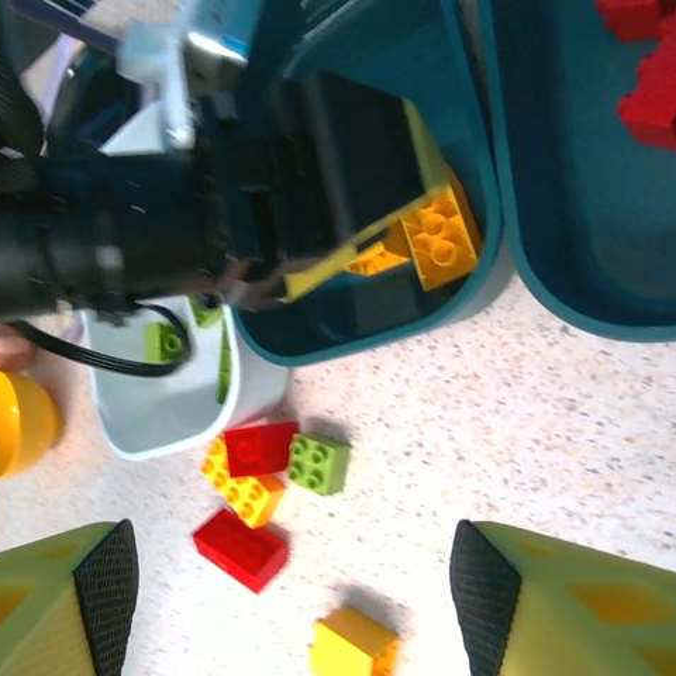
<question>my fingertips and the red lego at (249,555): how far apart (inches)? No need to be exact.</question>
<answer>12</answer>
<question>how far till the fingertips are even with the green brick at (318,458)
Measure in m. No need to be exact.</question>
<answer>0.21</answer>
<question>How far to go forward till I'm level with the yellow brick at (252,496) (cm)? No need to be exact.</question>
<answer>22</answer>
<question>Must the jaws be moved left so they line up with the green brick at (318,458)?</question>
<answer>no</answer>
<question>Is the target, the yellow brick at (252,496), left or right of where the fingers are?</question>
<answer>left</answer>
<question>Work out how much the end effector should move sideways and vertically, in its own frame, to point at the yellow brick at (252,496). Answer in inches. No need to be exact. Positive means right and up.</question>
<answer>(-1, -7)</answer>
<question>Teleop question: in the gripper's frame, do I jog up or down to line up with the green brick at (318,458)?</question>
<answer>down</answer>
